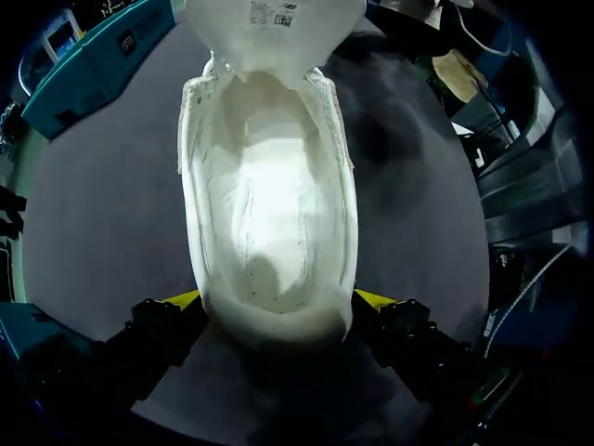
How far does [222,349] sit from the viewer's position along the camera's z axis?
14.3 centimetres

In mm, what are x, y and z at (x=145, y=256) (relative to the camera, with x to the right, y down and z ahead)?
(-141, 33, 152)

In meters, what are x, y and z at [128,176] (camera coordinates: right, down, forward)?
(-0.186, -0.054, 0.165)

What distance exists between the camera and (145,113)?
18.4 cm

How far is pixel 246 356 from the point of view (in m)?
0.144

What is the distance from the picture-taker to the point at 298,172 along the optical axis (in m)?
0.159

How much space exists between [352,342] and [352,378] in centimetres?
4.7

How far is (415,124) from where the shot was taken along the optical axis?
0.731ft

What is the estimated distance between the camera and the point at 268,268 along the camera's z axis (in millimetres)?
149

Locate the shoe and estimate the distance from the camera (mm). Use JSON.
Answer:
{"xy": [268, 204], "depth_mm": 156}

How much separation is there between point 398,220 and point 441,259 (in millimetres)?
83

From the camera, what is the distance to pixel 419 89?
253 mm

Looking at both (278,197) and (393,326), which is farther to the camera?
(278,197)

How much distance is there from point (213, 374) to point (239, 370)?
2.9 cm

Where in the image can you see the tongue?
[268,24]

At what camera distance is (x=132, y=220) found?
15.7 centimetres

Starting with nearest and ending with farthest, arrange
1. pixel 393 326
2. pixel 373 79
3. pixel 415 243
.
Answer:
1. pixel 393 326
2. pixel 415 243
3. pixel 373 79

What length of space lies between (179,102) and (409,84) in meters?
0.392

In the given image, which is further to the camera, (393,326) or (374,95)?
(374,95)
